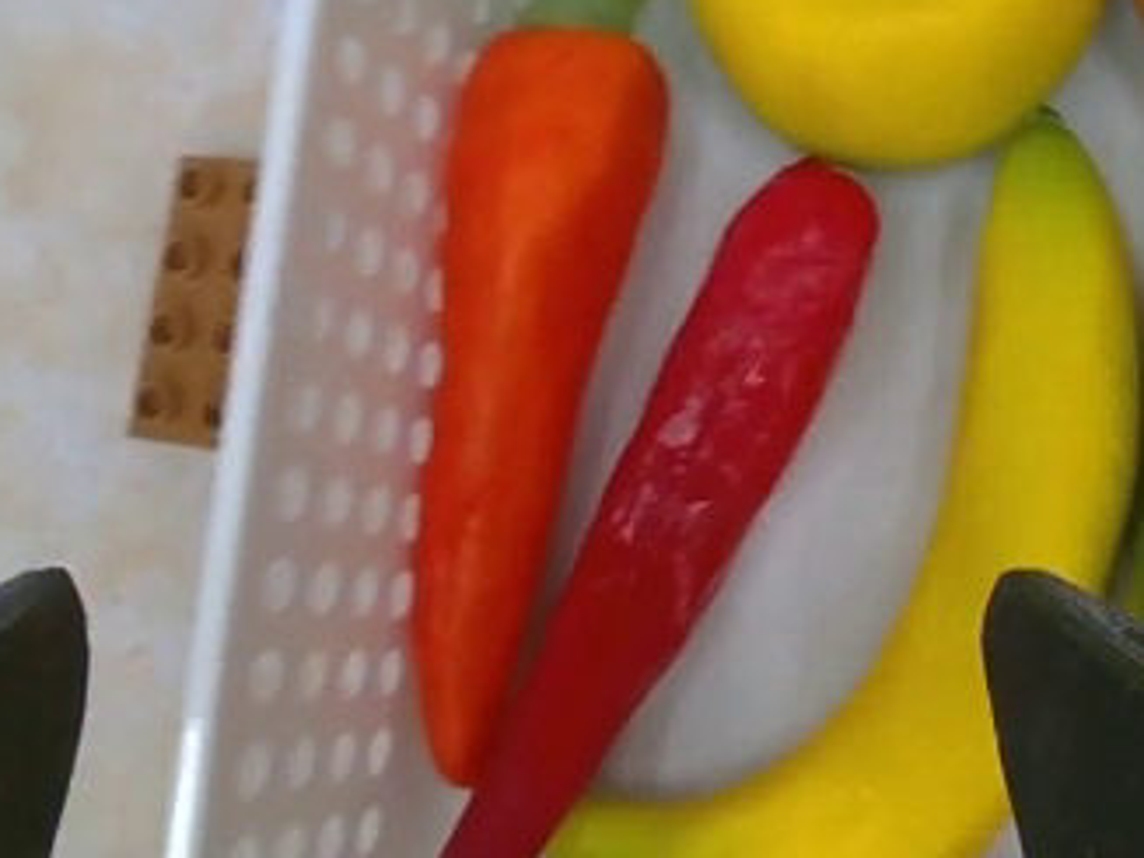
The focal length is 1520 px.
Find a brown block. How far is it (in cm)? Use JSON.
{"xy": [197, 285], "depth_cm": 33.0}
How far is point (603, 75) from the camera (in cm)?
28.0
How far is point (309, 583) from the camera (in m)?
0.257
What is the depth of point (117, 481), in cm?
33.9
